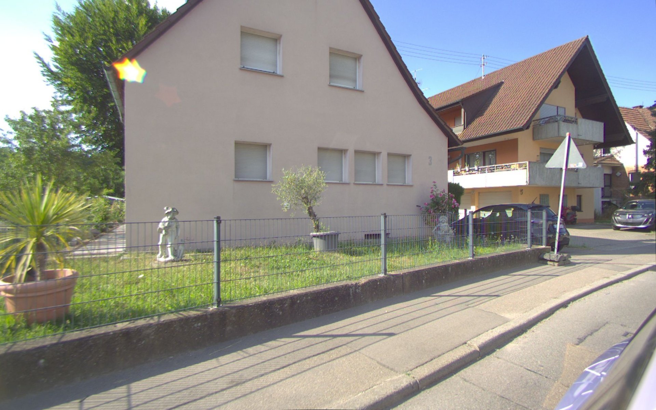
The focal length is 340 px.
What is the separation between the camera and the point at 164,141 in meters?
7.93

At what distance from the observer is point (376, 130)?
1057cm

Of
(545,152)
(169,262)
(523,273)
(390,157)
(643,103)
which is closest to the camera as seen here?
(169,262)

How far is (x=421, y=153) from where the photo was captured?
1139cm

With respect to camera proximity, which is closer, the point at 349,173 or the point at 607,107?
the point at 349,173

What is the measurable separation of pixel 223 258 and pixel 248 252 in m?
0.86

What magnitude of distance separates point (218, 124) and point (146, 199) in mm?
2420

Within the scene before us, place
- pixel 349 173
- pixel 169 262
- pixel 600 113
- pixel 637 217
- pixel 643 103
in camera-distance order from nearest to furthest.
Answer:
pixel 169 262
pixel 349 173
pixel 637 217
pixel 600 113
pixel 643 103

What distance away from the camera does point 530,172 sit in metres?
17.7

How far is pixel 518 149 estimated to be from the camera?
19961mm

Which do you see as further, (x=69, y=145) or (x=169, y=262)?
(x=69, y=145)

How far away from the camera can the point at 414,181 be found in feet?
37.0

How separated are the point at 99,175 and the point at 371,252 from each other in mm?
10232

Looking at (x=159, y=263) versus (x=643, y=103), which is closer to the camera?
(x=159, y=263)

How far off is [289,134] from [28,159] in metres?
9.16

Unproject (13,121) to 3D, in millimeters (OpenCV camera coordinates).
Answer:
(-10077, -2494, 11030)

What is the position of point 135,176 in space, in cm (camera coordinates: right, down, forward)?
(-427, -54, 768)

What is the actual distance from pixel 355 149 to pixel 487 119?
1404cm

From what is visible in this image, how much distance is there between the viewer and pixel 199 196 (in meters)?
8.28

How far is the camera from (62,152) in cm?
1054

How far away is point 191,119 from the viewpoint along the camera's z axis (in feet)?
26.9

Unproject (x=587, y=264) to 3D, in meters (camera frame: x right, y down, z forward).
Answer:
(6.04, 1.40, 7.77)

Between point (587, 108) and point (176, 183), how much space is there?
2693 cm
